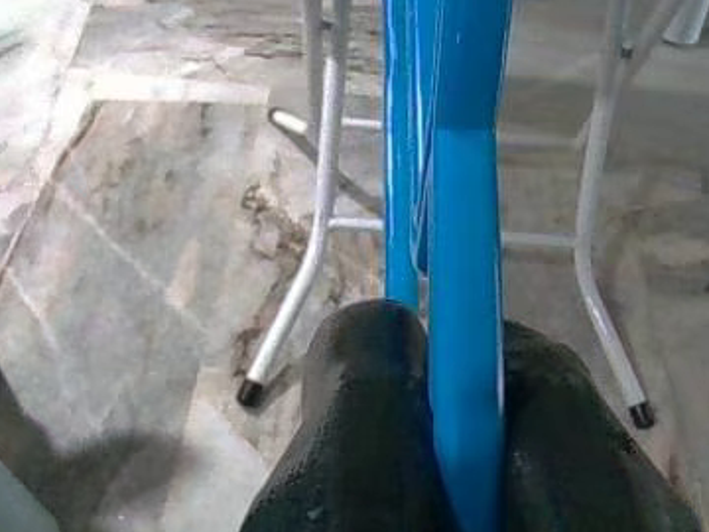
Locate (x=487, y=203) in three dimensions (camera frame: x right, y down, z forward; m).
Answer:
(0.012, -0.006, 0.071)

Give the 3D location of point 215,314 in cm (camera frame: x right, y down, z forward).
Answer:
(-17.3, 6.1, 101.6)

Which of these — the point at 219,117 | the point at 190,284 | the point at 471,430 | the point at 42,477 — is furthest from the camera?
the point at 219,117

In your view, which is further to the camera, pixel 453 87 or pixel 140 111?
pixel 140 111

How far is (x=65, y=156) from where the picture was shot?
1213mm

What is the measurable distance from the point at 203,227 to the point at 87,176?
0.203m

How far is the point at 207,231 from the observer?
1.116 metres

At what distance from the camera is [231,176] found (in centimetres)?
119.5

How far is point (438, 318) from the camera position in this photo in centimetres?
6.7

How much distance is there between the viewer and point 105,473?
865mm

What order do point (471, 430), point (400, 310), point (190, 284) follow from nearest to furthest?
1. point (471, 430)
2. point (400, 310)
3. point (190, 284)

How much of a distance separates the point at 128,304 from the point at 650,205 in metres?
0.756

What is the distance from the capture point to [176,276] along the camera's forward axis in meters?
1.057

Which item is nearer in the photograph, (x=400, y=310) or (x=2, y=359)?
(x=400, y=310)

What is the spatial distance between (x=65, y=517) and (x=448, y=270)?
865 mm

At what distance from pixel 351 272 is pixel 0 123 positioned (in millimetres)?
616

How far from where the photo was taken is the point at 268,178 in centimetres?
119.5

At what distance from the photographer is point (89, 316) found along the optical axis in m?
1.010

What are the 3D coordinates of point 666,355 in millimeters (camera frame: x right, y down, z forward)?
(393, 113, 990)

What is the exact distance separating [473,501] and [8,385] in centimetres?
97.5

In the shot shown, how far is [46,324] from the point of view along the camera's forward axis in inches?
39.32

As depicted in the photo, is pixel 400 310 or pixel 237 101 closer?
pixel 400 310

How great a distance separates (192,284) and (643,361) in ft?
1.904
